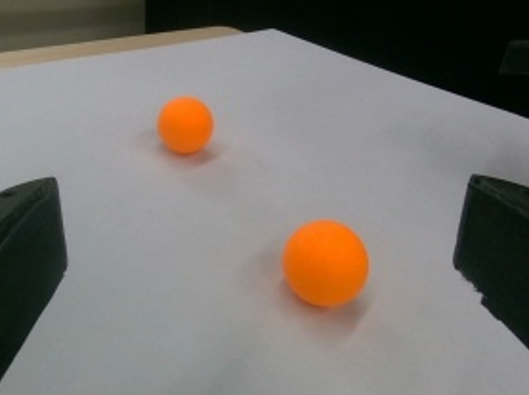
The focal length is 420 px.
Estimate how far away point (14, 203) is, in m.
0.073
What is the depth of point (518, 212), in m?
0.069
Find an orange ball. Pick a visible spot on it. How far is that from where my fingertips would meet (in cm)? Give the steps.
Where the fingertips would meet: at (253, 193), depth ≈ 11.4 cm
Orange ball: at (325, 260), depth ≈ 18.2 cm
Forward = object depth − fingertip depth = 18.2 − 11.4 = 6.8 cm
Right of the fingertips ≈ 3.8 cm
Down from the fingertips ≈ 3.4 cm
Straight-line distance = √(forward² + right² + down²) = √(6.8² + 3.8² + 3.4²) = 8.5 cm
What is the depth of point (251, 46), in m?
0.556
